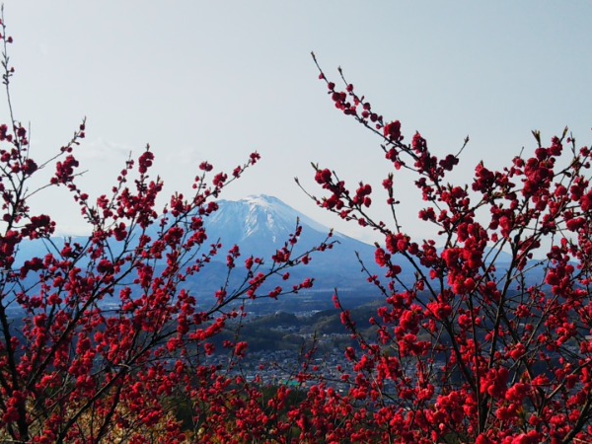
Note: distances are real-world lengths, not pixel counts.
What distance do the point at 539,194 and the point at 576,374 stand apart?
62.2 inches

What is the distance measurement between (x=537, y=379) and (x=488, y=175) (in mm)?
1709

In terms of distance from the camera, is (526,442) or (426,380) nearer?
(526,442)

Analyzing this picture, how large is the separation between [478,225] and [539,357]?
4.94 m

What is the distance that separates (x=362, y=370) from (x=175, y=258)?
10.2ft

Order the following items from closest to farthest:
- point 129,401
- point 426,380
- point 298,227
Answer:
point 426,380 < point 298,227 < point 129,401

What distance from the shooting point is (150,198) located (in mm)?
7180

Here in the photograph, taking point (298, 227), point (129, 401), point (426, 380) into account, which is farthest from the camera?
point (129, 401)

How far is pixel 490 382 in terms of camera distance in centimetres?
310

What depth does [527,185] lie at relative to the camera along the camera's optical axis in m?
3.71

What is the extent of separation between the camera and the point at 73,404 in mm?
12585

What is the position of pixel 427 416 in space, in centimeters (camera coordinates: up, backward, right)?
(-151, -369, 102)

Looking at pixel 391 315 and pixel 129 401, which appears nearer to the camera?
pixel 391 315

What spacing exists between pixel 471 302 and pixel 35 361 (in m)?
5.15

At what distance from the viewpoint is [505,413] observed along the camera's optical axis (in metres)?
3.14

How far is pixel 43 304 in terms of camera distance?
20.9 feet

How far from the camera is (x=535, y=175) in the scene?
3.71 m

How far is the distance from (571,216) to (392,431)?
11.0ft

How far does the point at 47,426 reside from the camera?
5960 millimetres

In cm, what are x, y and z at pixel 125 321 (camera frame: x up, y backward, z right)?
(-149, -724, -255)

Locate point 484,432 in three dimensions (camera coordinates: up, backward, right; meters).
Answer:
(-1.56, -3.52, 1.40)

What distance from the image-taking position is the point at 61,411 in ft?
20.2

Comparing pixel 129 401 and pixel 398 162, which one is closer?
pixel 398 162
